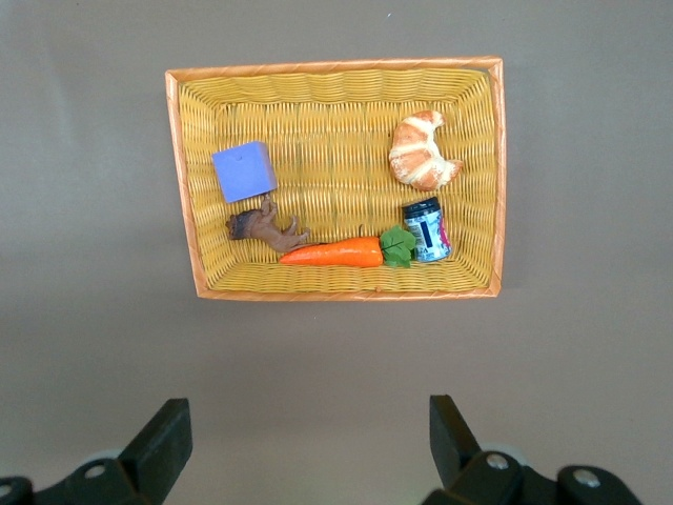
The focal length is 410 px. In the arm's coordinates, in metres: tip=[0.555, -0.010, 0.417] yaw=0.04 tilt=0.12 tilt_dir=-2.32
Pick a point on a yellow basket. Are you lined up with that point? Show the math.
Yellow basket: at (326, 116)
Spot straight below the gripper: (352, 241)
Offset right in the picture ≈ -0.036 m
Offset up in the picture ≈ 0.162 m
Picture right, in the arm's axes = (cos(yaw), sin(yaw)) = (cos(0.04), sin(0.04)) = (0.999, 0.040)
Picture up, in the arm's axes = (-sin(yaw), cos(yaw)) = (-0.040, 0.999)
Move = offset right × picture right + offset up × picture up = -0.036 × (0.999, 0.040) + 0.162 × (-0.040, 0.999) = (-0.042, 0.160) m
Goal = tip + move = (0.555, -0.010) + (-0.042, 0.160) = (0.513, 0.150) m
Distance to move = √((-0.042)² + 0.160²) = 0.165 m
Lined up (within 0.02 m)? 0.165 ≥ 0.02, so no
